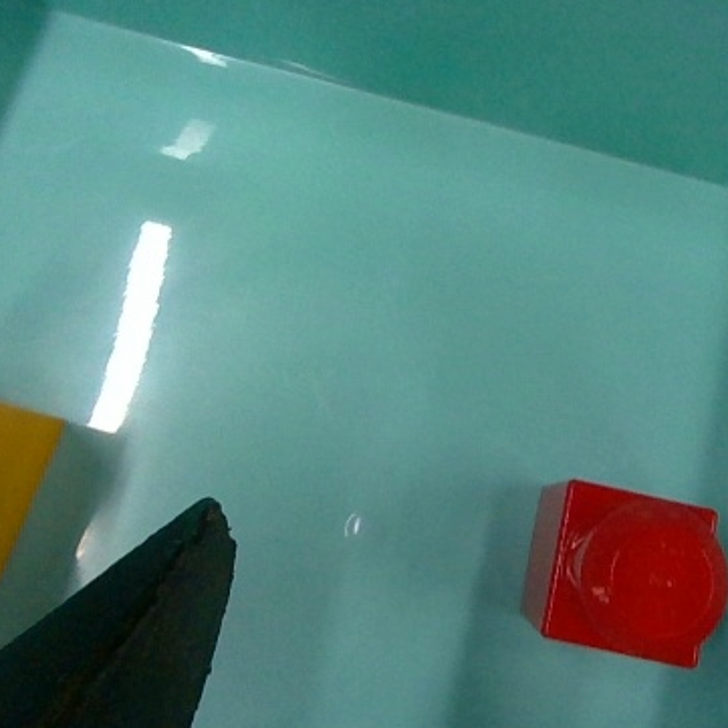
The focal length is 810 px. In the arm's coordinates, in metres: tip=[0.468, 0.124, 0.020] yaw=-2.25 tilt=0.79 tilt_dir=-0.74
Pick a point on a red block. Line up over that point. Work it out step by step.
Red block: at (628, 571)
Going straight down, the gripper lands at: (501, 561)
Gap right in the image ≈ 0.017 m
Gap up in the image ≈ -0.003 m
Image right, in the arm's axes = (cos(yaw), sin(yaw)) = (cos(-2.25), sin(-2.25)) = (-0.628, -0.778)
Image up, in the arm's axes = (-sin(yaw), cos(yaw)) = (0.778, -0.628)
Move = gap right · image right + gap up · image up = 0.017 · (-0.628, -0.778) + (-0.003) · (0.778, -0.628) = (-0.013, -0.011) m
Goal = tip + move = (0.468, 0.124) + (-0.013, -0.011) = (0.455, 0.113) m
Length of the move = √((-0.013)² + (-0.011)²) = 0.017 m
Lined up to begin with (within 0.02 m)? 0.017 < 0.02, so yes
